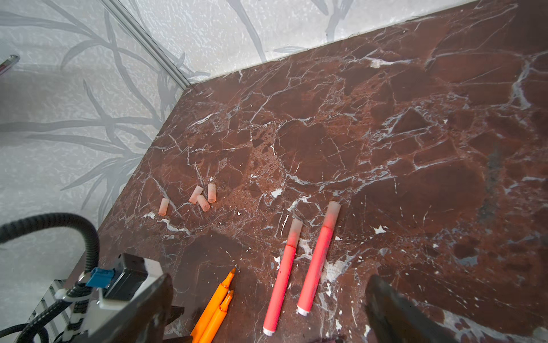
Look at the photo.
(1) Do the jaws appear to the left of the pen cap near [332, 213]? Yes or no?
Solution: Yes.
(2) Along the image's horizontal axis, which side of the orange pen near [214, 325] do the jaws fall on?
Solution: right
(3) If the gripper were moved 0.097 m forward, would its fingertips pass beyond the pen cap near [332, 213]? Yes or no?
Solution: No.
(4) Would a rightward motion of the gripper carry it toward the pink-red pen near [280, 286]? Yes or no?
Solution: Yes.
